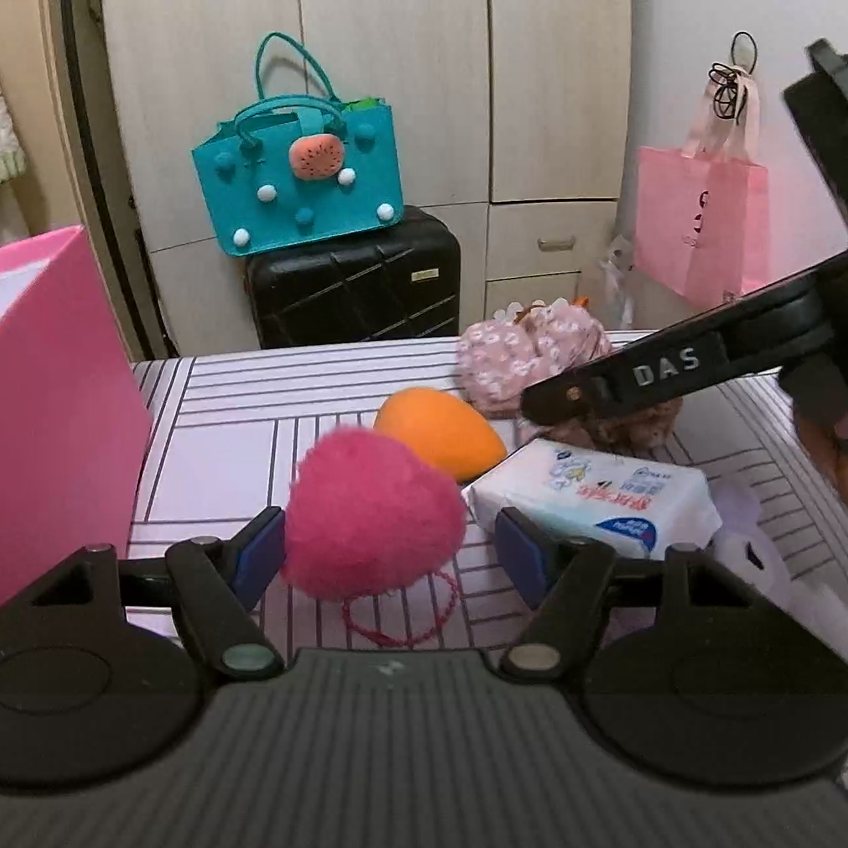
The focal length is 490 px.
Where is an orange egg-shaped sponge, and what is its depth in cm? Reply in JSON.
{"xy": [438, 434], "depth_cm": 17.7}
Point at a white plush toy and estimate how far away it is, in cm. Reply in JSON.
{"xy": [760, 555], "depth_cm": 11.8}
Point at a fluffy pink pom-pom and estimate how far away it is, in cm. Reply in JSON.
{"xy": [372, 514], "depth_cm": 14.1}
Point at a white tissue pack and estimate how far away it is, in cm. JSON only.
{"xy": [597, 496], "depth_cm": 13.8}
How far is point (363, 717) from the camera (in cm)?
4.6
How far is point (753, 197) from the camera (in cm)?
51.7
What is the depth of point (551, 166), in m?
0.89
